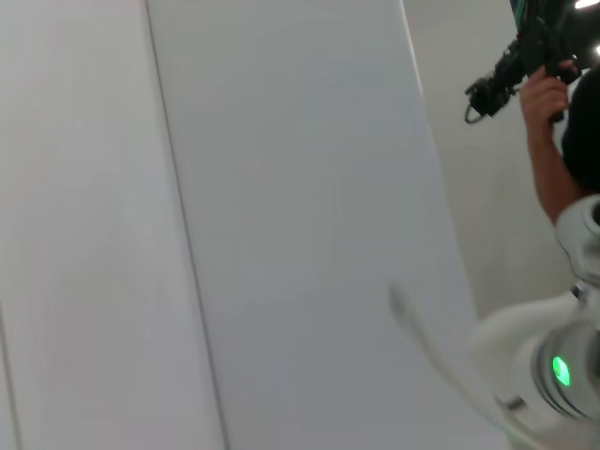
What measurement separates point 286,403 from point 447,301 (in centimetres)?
28.7

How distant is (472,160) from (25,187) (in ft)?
4.521

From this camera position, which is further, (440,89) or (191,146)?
(440,89)

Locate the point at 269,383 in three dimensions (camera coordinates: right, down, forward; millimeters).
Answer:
(-37, 240, 879)

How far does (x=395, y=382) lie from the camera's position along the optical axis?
0.826 metres

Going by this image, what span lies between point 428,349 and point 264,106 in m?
0.443

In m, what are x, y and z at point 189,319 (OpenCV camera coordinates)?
(-0.160, 0.141, 0.879)

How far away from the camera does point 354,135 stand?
0.858m

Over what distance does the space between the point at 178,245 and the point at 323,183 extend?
0.816ft

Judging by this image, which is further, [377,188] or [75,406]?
[377,188]

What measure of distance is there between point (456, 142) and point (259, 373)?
1109 millimetres

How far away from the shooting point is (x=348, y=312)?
0.849 meters

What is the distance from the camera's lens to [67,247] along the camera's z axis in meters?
0.647

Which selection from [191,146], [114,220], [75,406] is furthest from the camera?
[191,146]

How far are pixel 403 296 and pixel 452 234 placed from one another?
4.43 inches

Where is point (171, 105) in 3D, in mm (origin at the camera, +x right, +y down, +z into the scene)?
(-203, -203, 948)

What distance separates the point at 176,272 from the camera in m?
0.874

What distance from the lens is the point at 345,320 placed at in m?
0.850

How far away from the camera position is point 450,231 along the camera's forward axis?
814mm

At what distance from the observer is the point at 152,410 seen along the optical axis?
729mm

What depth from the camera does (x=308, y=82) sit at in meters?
0.881

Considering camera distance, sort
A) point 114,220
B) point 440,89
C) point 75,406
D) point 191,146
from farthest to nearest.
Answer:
point 440,89, point 191,146, point 114,220, point 75,406
